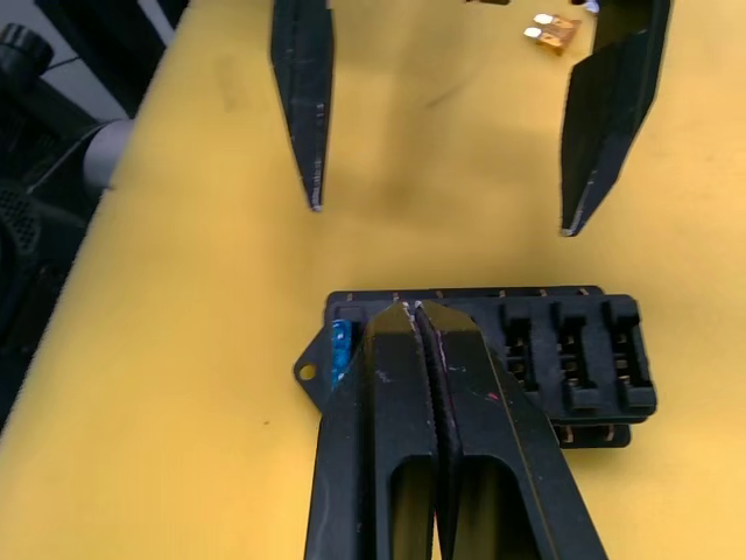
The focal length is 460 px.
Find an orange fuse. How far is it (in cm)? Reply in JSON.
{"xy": [550, 32], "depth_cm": 19.4}
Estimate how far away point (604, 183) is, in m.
0.120
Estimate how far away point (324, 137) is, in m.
0.121
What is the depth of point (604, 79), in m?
0.117
